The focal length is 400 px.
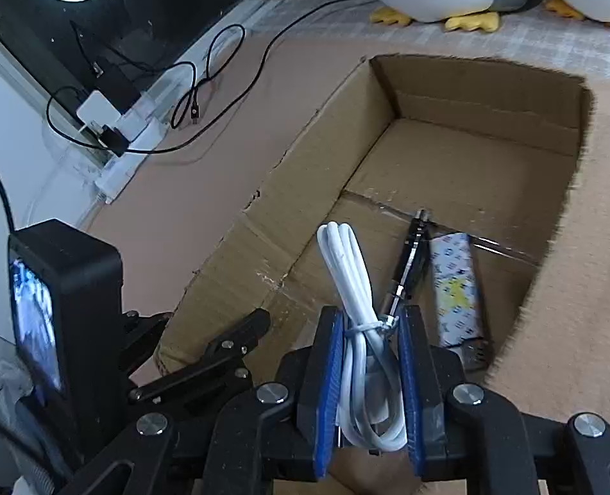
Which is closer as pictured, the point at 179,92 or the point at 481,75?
the point at 481,75

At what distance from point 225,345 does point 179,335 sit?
38mm

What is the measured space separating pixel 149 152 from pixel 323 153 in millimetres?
322

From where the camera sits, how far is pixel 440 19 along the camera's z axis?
1.111 feet

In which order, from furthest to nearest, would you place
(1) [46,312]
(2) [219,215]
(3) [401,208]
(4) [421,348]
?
(2) [219,215] → (3) [401,208] → (1) [46,312] → (4) [421,348]

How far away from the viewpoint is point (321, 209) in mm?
285

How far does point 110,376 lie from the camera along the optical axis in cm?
13.6

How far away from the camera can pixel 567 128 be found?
0.195m

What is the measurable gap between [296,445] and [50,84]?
547mm

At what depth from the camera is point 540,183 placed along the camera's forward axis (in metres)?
0.210

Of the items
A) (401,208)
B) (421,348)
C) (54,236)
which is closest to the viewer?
(421,348)

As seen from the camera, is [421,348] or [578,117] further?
[578,117]

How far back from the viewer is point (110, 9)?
1.497 ft

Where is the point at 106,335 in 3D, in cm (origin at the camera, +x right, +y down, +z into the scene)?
(-7.5, 3.3, 13.3)

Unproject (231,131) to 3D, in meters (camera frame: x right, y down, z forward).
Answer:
(-0.085, -0.126, 0.423)

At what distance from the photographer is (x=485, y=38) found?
307mm

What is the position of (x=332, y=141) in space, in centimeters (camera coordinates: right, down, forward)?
(1.8, -7.4, 27.0)

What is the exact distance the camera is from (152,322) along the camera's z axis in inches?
9.44

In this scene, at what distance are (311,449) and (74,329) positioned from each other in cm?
9.8

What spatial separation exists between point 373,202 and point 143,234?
269 millimetres

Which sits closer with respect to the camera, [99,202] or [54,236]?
[54,236]

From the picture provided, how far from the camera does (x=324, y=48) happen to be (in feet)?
1.379

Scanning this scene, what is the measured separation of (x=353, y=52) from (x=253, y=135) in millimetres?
141
